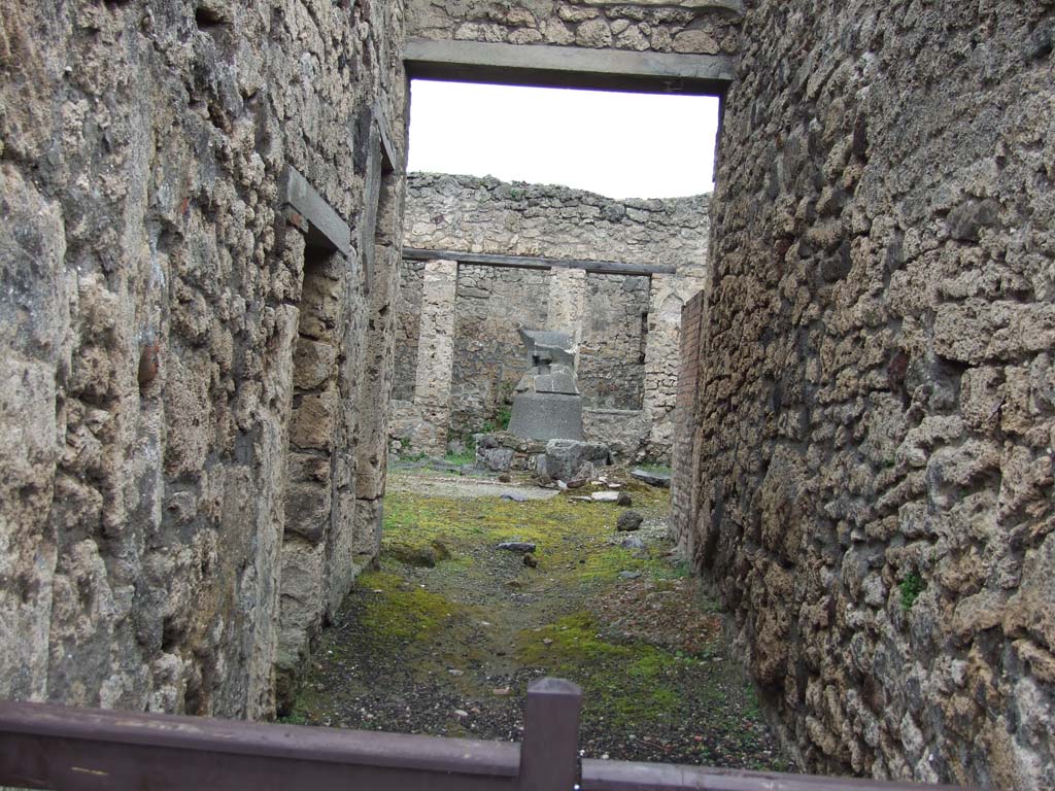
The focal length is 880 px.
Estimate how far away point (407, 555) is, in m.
6.21
